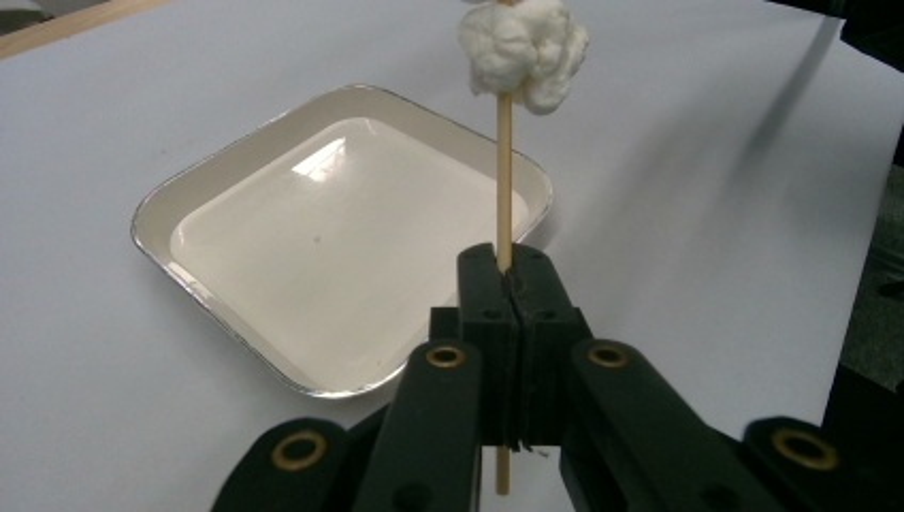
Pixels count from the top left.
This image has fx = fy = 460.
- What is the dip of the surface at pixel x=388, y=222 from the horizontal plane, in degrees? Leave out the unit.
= 1
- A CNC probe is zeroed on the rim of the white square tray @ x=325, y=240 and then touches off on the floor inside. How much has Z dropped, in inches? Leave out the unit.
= 0.6
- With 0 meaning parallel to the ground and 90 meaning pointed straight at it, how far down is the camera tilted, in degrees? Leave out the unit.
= 51
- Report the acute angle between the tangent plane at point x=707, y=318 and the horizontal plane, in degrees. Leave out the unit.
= 0
